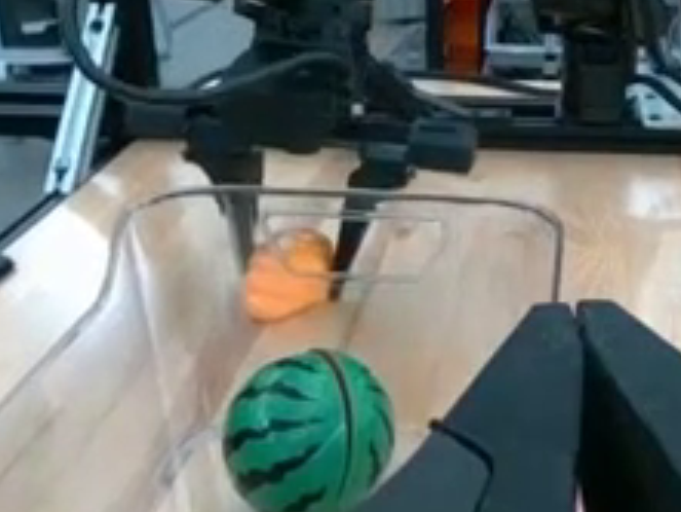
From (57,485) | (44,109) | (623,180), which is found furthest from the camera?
(44,109)

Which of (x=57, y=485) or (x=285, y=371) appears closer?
(x=285, y=371)

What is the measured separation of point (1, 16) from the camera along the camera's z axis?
2948mm

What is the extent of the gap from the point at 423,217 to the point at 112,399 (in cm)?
23.6

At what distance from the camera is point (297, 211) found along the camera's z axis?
55.6 centimetres

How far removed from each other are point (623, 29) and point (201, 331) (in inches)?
14.89

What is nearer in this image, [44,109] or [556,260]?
[556,260]

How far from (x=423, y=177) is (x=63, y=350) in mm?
285

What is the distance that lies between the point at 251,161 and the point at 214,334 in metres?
0.091

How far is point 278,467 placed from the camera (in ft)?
1.214

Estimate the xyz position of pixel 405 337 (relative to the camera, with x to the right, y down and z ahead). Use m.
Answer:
(0.035, 0.040, 0.510)

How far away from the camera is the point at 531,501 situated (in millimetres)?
63

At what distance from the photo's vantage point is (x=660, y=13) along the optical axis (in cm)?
70.3

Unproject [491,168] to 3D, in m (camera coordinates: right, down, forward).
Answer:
(0.111, -0.064, 0.714)

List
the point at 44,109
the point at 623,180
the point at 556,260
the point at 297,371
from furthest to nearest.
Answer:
the point at 44,109, the point at 623,180, the point at 556,260, the point at 297,371

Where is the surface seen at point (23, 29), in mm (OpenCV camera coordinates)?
(-900, -658, 2965)

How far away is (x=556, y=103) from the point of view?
773 mm

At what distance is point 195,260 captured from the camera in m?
0.606

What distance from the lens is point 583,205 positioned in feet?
2.106

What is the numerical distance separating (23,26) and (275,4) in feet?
8.747

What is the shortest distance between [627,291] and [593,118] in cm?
23.3

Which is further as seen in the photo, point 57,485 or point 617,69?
point 617,69

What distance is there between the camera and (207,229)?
2.116 ft
